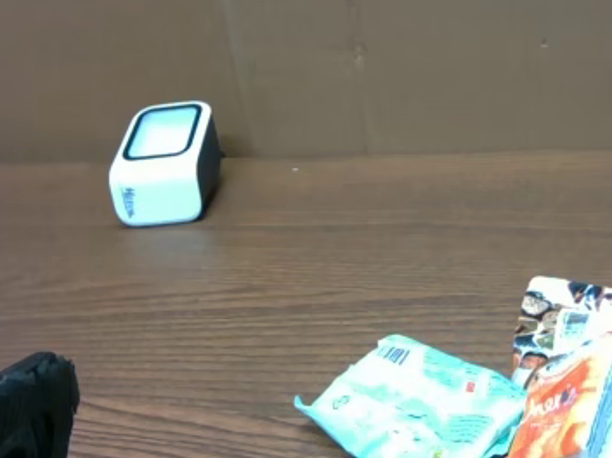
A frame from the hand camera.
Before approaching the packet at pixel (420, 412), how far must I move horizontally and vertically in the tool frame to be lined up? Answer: Right 2.9 cm and down 15.8 cm.
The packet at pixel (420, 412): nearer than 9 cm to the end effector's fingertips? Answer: No.
